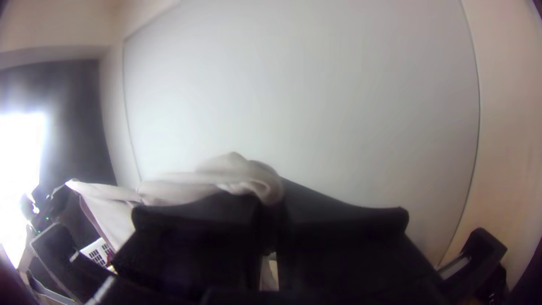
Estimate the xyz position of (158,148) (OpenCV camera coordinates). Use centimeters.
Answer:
(-61.8, 10.5, 92.8)

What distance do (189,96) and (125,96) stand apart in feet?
1.93

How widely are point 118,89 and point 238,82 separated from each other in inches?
37.12

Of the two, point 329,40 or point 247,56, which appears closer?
point 329,40

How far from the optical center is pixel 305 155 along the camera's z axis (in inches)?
26.47

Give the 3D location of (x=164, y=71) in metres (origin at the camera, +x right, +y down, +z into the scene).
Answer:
(-0.520, -0.282, 0.806)

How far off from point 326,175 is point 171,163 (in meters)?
0.76

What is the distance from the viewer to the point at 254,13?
24.22 inches

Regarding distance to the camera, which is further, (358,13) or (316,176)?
(316,176)

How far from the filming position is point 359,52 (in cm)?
54.2

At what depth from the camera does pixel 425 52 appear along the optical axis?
461 mm

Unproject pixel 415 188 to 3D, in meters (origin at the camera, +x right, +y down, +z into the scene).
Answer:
(0.545, 0.223, 0.563)

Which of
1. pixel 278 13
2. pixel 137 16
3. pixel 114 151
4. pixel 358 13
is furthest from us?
pixel 114 151

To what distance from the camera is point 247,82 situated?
68.3cm

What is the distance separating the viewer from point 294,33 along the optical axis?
0.59 metres

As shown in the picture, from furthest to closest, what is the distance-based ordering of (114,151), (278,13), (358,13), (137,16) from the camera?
(114,151)
(137,16)
(278,13)
(358,13)

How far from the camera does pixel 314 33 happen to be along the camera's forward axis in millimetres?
572

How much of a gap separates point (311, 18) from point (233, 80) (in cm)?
35.8

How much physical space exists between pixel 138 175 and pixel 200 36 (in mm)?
1006

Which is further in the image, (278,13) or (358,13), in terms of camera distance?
(278,13)

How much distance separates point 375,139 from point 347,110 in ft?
0.45

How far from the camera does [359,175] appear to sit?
2.049 feet

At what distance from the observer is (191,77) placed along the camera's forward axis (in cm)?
76.0
